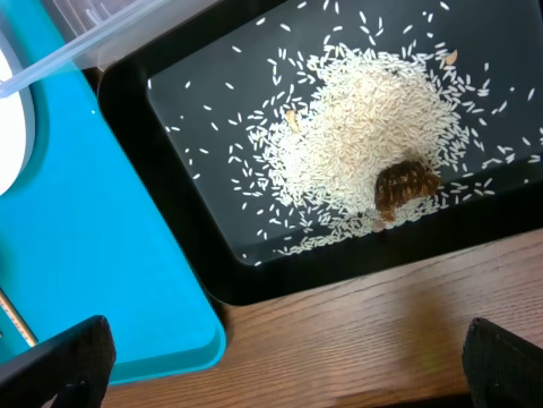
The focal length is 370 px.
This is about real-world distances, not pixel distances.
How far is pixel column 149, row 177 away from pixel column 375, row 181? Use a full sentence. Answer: distance from pixel column 149, row 177 to pixel column 375, row 181 is roughly 15.9 cm
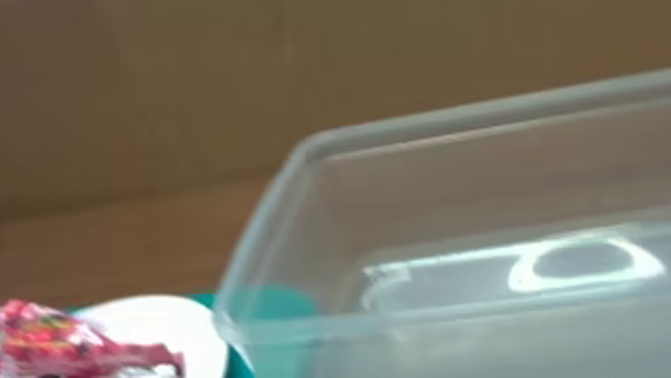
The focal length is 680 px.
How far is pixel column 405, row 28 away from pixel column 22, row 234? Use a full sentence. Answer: distance from pixel column 405, row 28 to pixel column 22, row 234 is roughly 43.6 cm
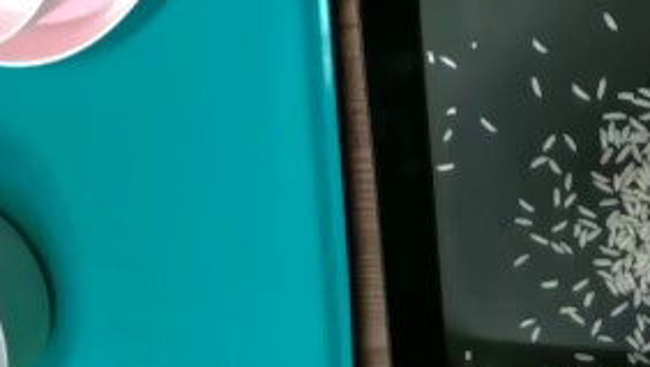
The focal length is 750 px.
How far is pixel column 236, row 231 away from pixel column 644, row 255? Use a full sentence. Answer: distance from pixel column 236, row 231 to pixel column 644, row 255 is roughly 15.7 cm
